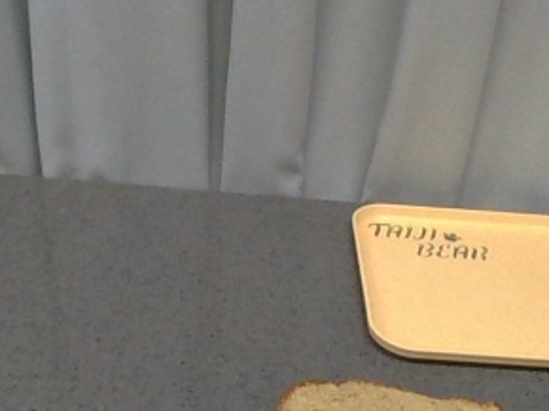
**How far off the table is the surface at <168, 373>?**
Around 0 mm.

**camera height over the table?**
Around 336 mm.

